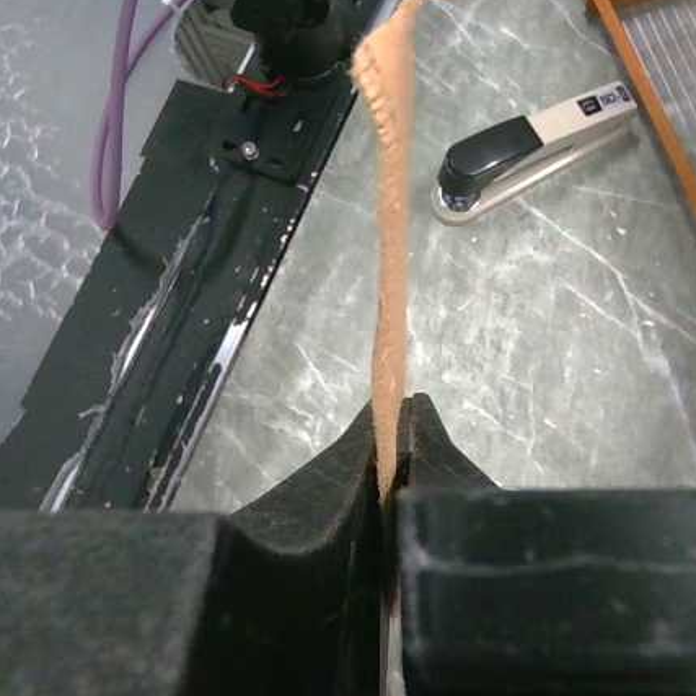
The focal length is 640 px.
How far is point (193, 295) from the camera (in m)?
0.433
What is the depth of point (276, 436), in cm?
41.3
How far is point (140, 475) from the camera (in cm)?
40.7
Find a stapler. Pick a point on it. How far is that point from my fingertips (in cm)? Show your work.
Where the fingertips would meet: pixel (414, 398), depth ≈ 14.9 cm
Stapler: pixel (497, 163), depth ≈ 39.6 cm
Ahead = object depth - fingertip depth = 39.6 - 14.9 = 24.7 cm
Right of the fingertips ≈ 4.6 cm
Down from the fingertips ≈ -11.7 cm
Total distance = √(ahead² + right² + down²) = √(24.7² + 4.6² + (-11.7)²) = 27.7 cm
